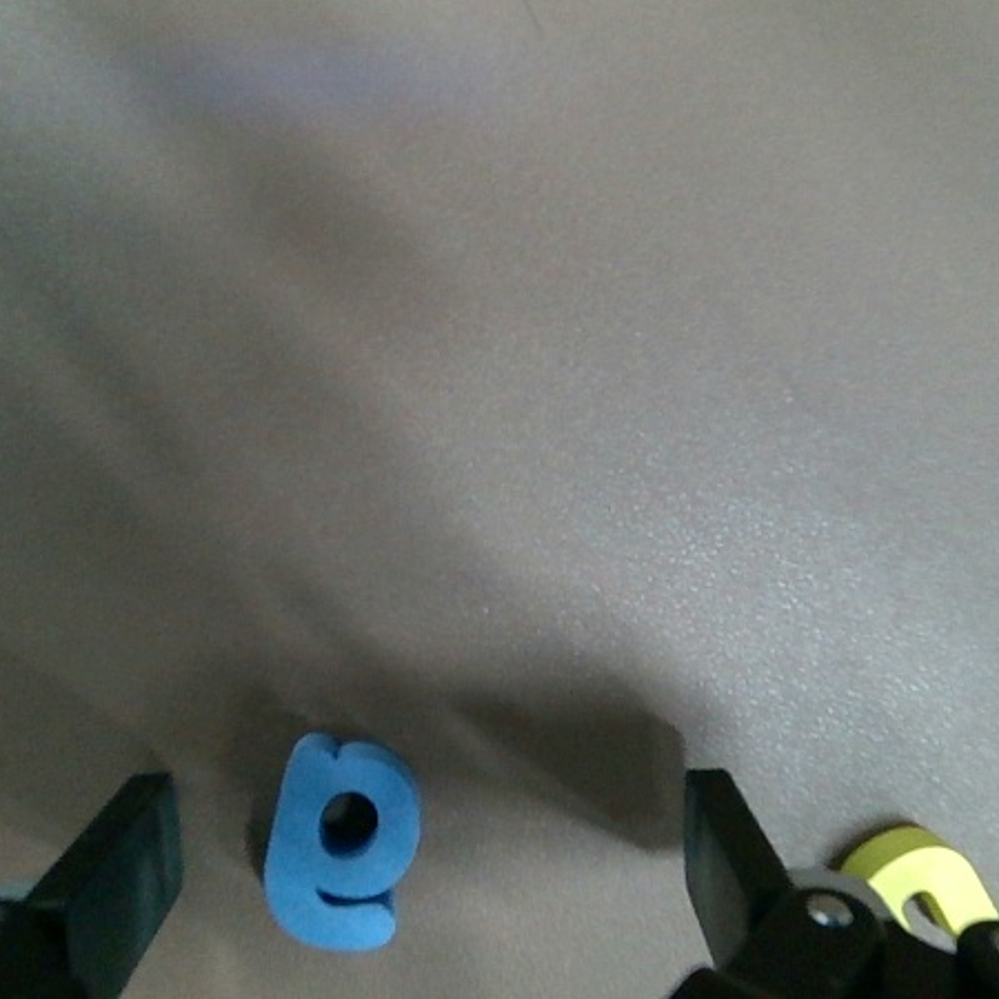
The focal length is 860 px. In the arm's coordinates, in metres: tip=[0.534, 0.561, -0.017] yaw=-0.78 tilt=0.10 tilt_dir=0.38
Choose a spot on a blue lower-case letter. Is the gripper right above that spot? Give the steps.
Blue lower-case letter: pixel (345, 844)
Going straight down, the gripper lands at: (432, 782)
Offset right in the image ≈ -0.014 m
Offset up in the image ≈ -0.003 m
Image right, in the arm's axes = (cos(yaw), sin(yaw)) = (cos(-0.78), sin(-0.78)) = (0.711, -0.703)
Image up, in the arm's axes = (-sin(yaw), cos(yaw)) = (0.703, 0.711)
Move = offset right × image right + offset up × image up = -0.014 × (0.711, -0.703) + (-0.003) × (0.703, 0.711) = (-0.012, 0.008) m
New position = tip + move = (0.534, 0.561) + (-0.012, 0.008) = (0.522, 0.569) m
Distance to move = √((-0.012)² + 0.008²) = 0.014 m
Lined up (within 0.02 m)? 0.014 < 0.02, so yes
